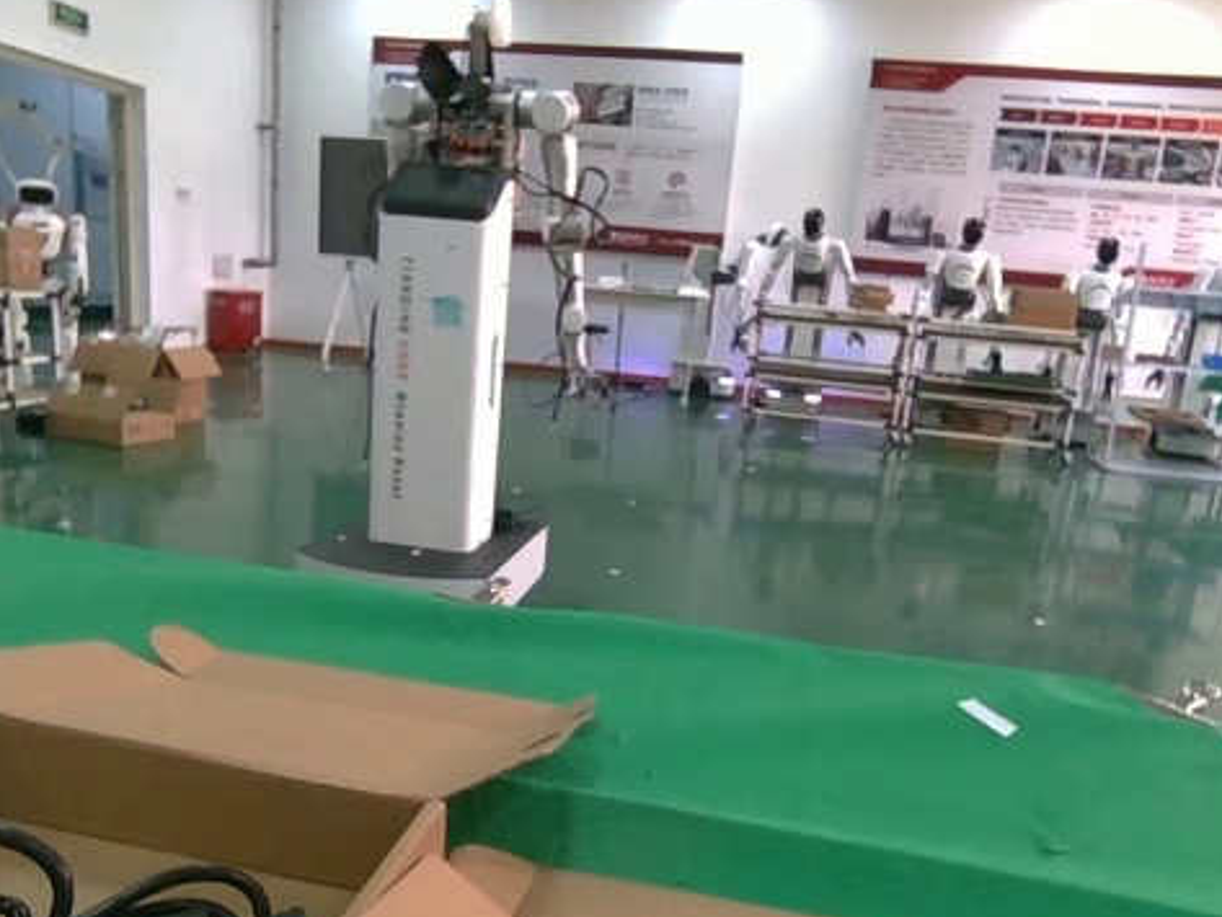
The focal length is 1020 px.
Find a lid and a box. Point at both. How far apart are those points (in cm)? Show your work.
Lid: pixel (298, 721), depth ≈ 57.4 cm
Box: pixel (1039, 308), depth ≈ 560.6 cm
Difference in the image plane ≈ 298.7 cm
Depth difference = 560.6 − 57.4 = 503.2 cm
Straight-line distance = √(difference in the image plane² + depth difference²) = √(298.7² + 503.2²) = 585.2 cm
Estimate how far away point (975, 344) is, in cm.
564.5
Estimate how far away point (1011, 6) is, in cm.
569.9
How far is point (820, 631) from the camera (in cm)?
299.8
